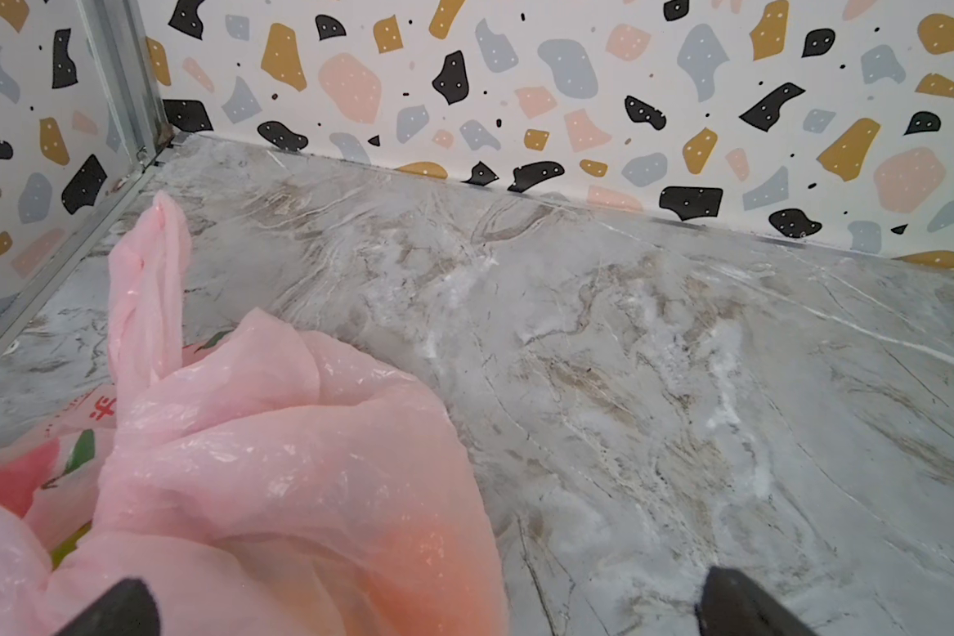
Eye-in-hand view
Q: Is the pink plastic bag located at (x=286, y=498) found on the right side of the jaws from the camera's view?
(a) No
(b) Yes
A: a
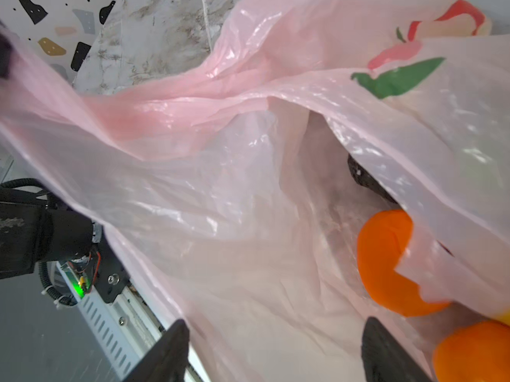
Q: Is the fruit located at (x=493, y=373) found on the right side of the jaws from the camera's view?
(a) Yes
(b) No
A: a
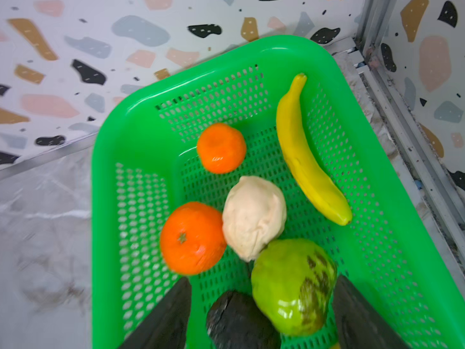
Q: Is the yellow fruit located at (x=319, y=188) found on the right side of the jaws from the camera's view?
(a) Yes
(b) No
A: a
